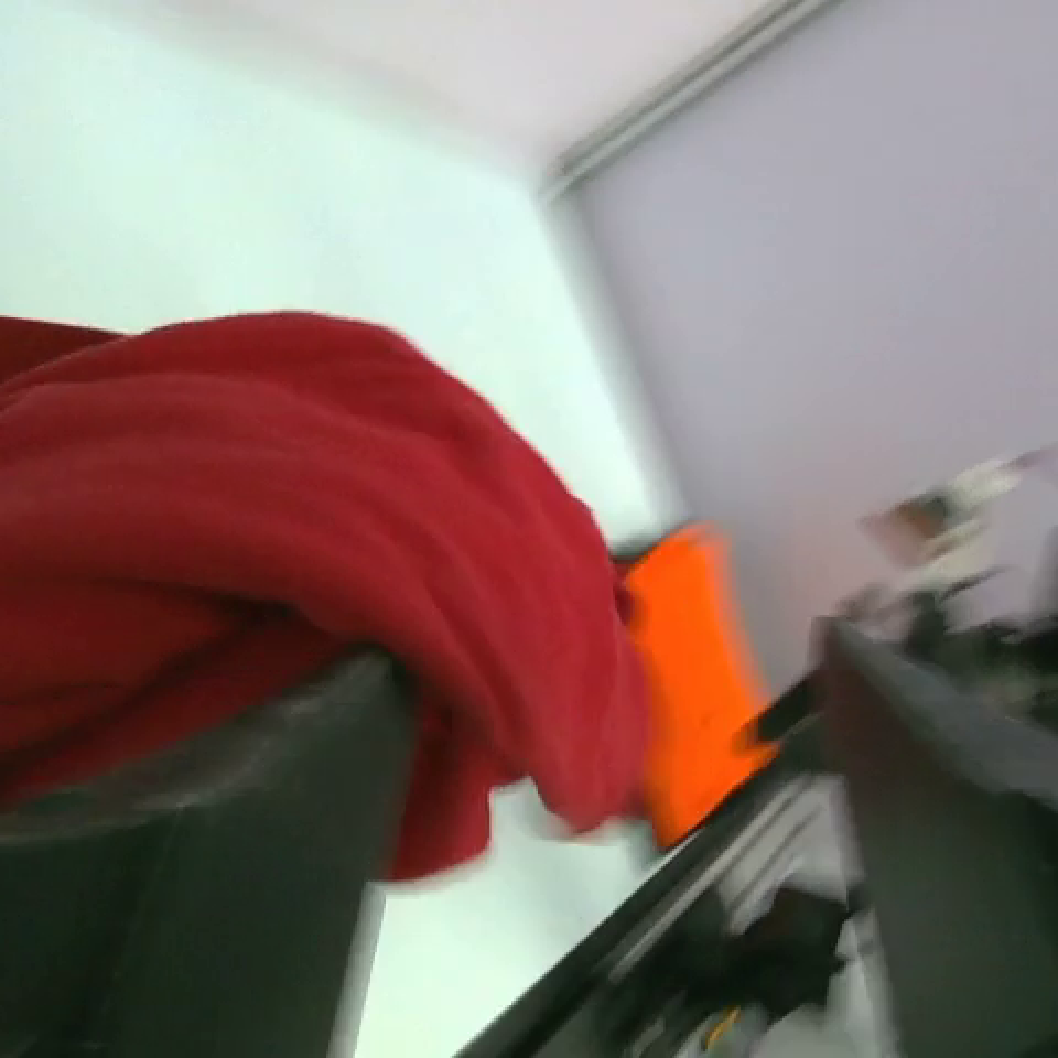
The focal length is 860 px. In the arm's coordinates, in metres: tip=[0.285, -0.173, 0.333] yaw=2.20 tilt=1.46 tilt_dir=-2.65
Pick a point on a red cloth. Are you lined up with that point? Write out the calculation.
Red cloth: at (164, 519)
Where the gripper would land if it went straight down: (537, 656)
Gap right in the image ≈ -0.064 m
Gap up in the image ≈ 0.005 m
Image right, in the arm's axes = (cos(yaw), sin(yaw)) = (cos(2.20), sin(2.20)) = (-0.589, 0.808)
Image up, in the arm's axes = (-sin(yaw), cos(yaw)) = (-0.808, -0.589)
Move = gap right × image right + gap up × image up = -0.064 × (-0.589, 0.808) + 0.005 × (-0.808, -0.589) = (0.034, -0.055) m
Target = tip + move = (0.285, -0.173) + (0.034, -0.055) = (0.319, -0.228) m
Length of the move = √(0.034² + (-0.055)²) = 0.065 m
Lined up (within 0.02 m)? 0.065 ≥ 0.02, so no
